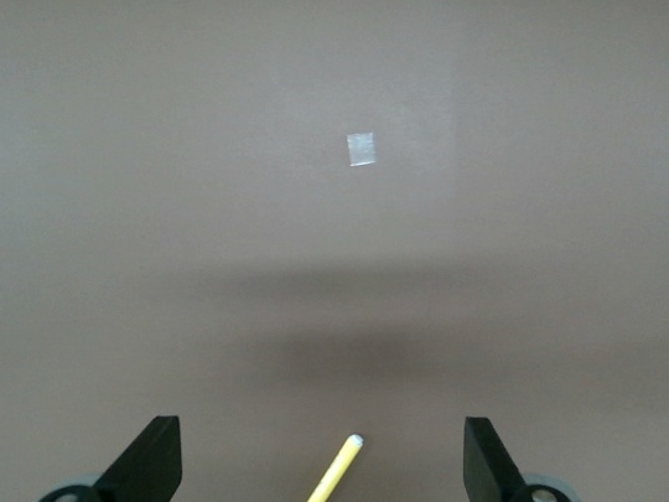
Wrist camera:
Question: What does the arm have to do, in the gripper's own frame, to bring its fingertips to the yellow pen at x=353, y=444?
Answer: Move the gripper 10 mm to the right, 171 mm down and 317 mm forward.

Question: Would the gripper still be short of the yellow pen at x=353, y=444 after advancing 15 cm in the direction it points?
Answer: Yep.

